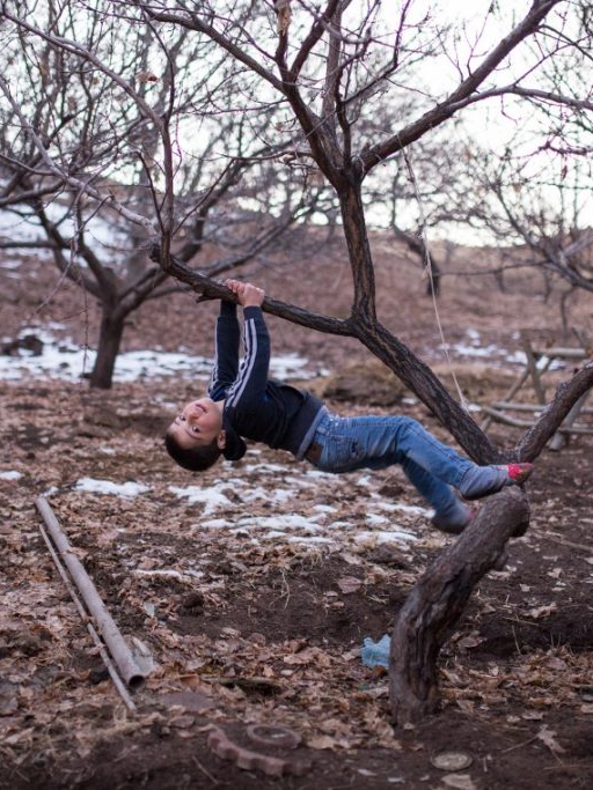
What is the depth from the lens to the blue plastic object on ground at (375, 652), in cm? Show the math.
Opposite edges: (383, 635), (383, 669)
Real size parallel to the image plane ≈ 17.4 cm
Apparent size = 669 - 635 = 34 px
Focal length ≈ 830 px
Depth = focal length × real size / apparent size = 830 × 17.4 / 34 = 424.8 cm
